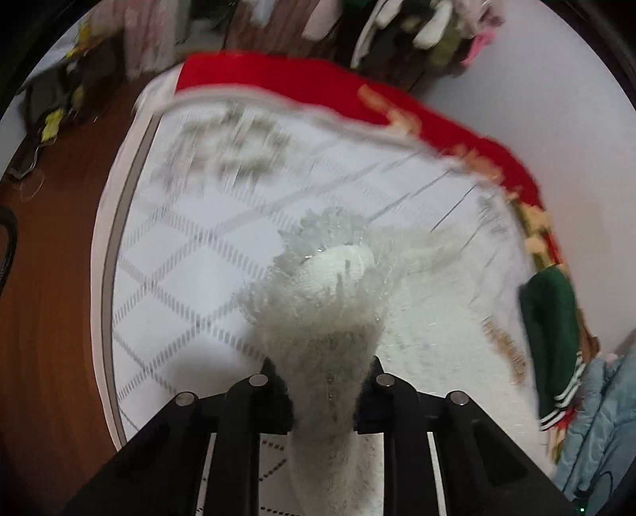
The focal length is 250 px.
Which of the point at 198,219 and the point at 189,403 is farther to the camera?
the point at 198,219

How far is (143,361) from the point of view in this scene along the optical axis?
0.439 feet

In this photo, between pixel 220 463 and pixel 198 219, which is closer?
pixel 220 463

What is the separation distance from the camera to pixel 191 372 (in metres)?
0.143

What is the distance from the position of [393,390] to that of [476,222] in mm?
459

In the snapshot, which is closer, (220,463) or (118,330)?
(220,463)

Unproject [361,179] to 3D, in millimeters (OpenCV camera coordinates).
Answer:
(51, -109, 284)

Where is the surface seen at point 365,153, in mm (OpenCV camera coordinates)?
(65, -163, 317)

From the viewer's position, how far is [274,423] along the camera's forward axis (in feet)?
0.218

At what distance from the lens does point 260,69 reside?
0.305 metres

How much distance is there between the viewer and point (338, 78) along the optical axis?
0.399 m

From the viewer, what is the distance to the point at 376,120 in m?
0.379

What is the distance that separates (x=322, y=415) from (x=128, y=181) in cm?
25.7

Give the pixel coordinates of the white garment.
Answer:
[330,302]

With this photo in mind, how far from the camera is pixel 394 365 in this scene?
0.646ft

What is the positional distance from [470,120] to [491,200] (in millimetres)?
1130

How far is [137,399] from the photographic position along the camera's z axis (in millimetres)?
122

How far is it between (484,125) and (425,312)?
5.053 ft
